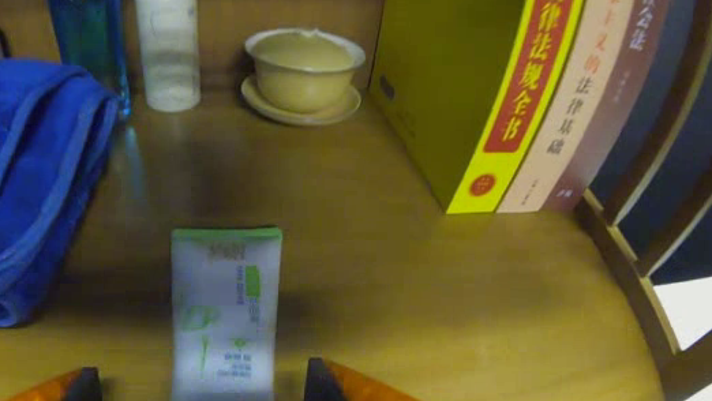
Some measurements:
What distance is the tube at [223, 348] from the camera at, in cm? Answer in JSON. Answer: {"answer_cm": 17.7}
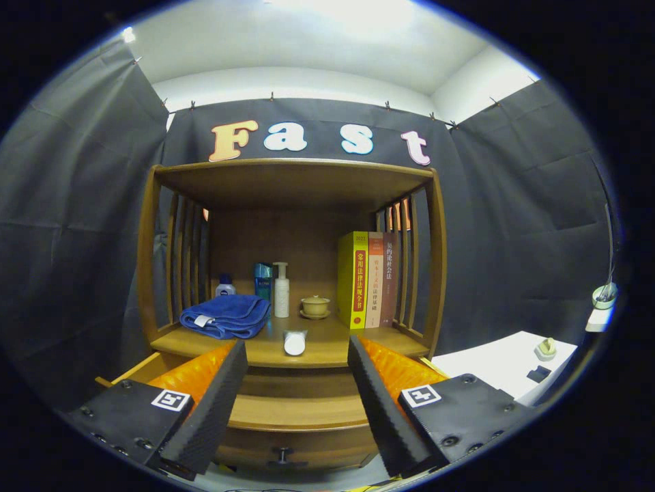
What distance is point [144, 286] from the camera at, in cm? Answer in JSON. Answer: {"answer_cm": 30.5}
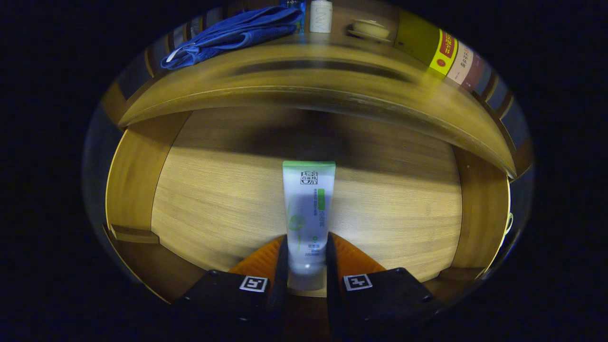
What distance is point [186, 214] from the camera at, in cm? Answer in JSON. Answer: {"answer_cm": 13.4}
